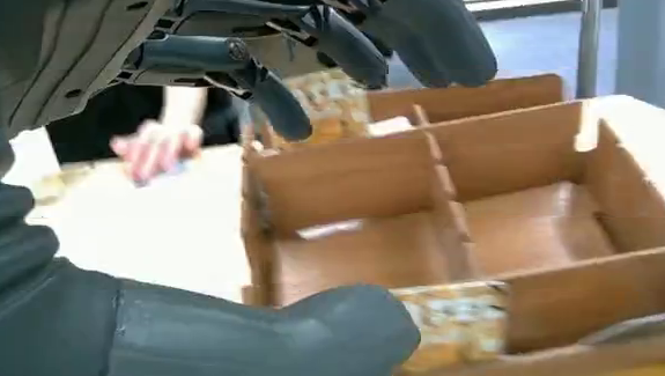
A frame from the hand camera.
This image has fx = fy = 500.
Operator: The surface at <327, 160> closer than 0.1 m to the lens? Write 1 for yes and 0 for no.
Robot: 0
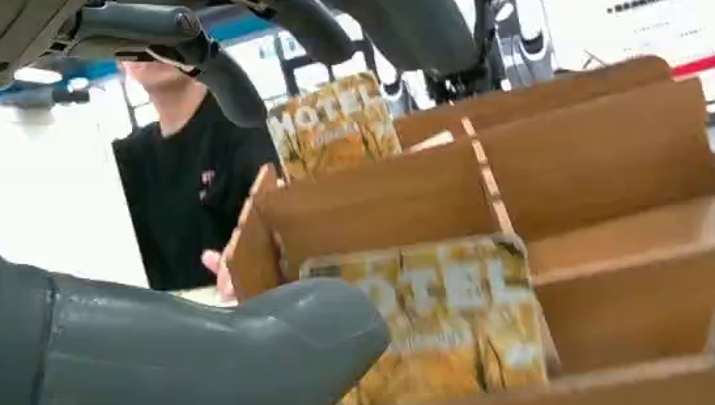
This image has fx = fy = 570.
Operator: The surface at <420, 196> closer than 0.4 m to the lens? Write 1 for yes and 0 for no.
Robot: 1
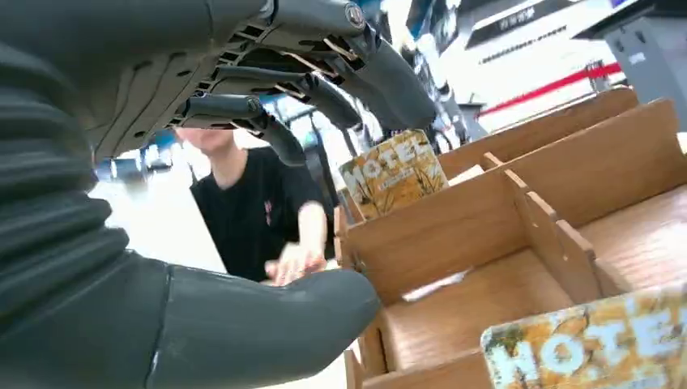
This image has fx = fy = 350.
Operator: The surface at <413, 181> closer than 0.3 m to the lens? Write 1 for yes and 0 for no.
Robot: 1
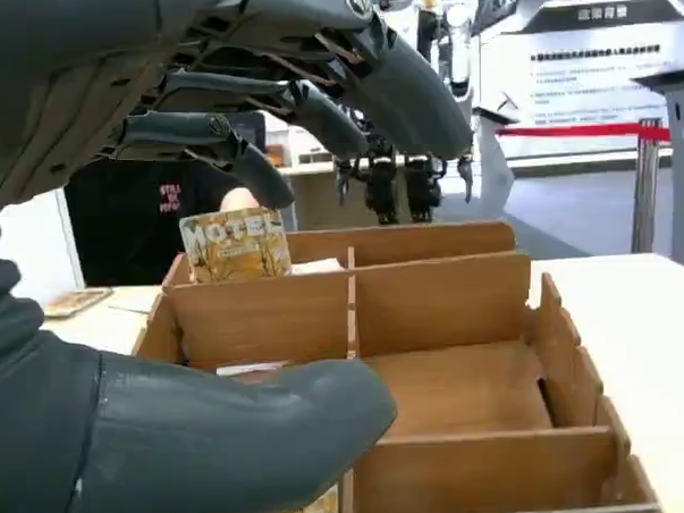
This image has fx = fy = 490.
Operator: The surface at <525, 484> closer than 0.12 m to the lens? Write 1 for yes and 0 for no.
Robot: 0
